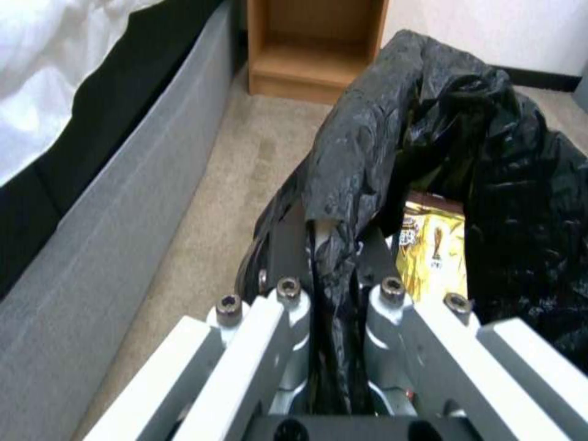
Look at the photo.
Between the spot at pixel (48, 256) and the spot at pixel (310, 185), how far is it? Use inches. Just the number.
14.9

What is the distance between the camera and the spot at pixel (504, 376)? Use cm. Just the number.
6.3

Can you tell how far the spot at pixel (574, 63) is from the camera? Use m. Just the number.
1.112

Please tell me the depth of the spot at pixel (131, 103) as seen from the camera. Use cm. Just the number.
48.7

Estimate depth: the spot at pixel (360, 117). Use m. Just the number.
0.123

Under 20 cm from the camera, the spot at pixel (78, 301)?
no

